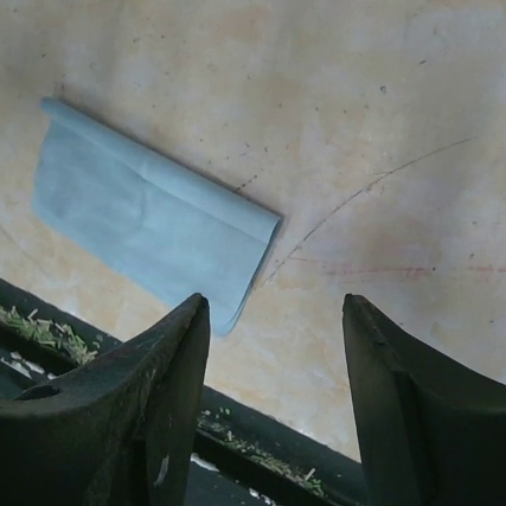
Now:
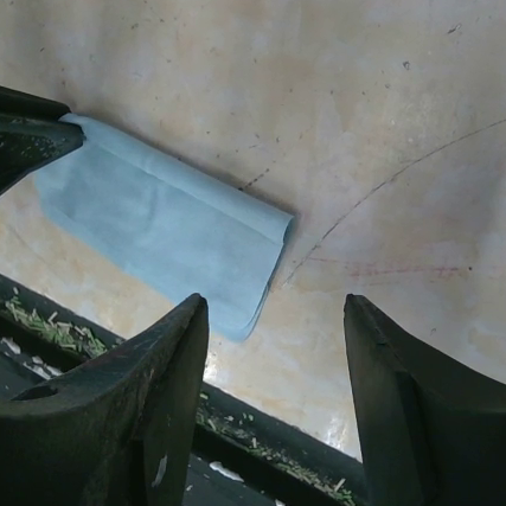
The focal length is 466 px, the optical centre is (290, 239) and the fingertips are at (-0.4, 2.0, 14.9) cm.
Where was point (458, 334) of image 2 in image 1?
[422, 328]
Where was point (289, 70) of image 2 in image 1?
[279, 88]
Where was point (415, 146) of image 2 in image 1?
[388, 159]
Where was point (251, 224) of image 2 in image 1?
[238, 226]
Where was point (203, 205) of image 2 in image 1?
[191, 208]
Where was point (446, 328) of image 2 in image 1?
[412, 323]
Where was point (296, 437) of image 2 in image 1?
[271, 429]
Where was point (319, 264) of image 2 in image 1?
[299, 264]
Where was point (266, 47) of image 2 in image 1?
[259, 67]
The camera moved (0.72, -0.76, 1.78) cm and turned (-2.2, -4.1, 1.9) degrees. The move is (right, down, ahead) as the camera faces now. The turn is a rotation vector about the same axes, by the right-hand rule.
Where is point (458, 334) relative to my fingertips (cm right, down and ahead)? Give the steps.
In image 1: (422, 328)
Lens distortion: small
Without the rotation = (422, 328) rotated by (2.2, 4.1, -1.9) degrees = (461, 306)
Shift in y = 306 − 334 = -28 px
Pixels from centre = 306 − 239 = 67 px
Depth = (focal length × move down − pixels from centre × move ahead) ÷ shift = (466 × (-0.76) − 67 × 1.78) ÷ (-28) = (-354.16 − 119.26) ÷ (-28) = -473.42 ÷ (-28) = 16.9 cm
Right of the camera = (x − centre x) × depth ÷ focal length = (458 − 290) × 16.9 ÷ 466 = 6.1 cm
Down from the camera = (y − centre y) × depth ÷ focal length = (334 − 239) × 16.9 ÷ 466 = 3.4 cm
Offset = (right, down, depth) − fingertips = (6.1, 3.4, 16.9) − (-0.4, 2.0, 14.9) = (6.5, 1.4, 2.0) cm
Between the fingers? no
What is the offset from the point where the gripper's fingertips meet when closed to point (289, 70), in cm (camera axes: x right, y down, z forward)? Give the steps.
In image 1: (279, 88)
Lens distortion: small
Without the rotation = (279, 88) rotated by (2.2, 4.1, -1.9) degrees = (307, 68)
Shift in x = 307 − 289 = 18 px
Pixels from centre = 307 − 290 = 17 px
Depth = (focal length × move right − pixels from centre × move ahead) ÷ shift = (466 × 0.72 − 17 × 1.78) ÷ 18 = (335.52 − 30.26) ÷ 18 = 305.26 ÷ 18 = 17.0 cm
Right of the camera = (x − centre x) × depth ÷ focal length = (289 − 290) × 17.0 ÷ 466 = 0.0 cm
Down from the camera = (y − centre y) × depth ÷ focal length = (70 − 239) × 17.0 ÷ 466 = -6.2 cm
Offset = (right, down, depth) − fingertips = (0.0, -6.2, 17.0) − (-0.4, 2.0, 14.9) = (0.4, -8.2, 2.1) cm
Between the fingers? no
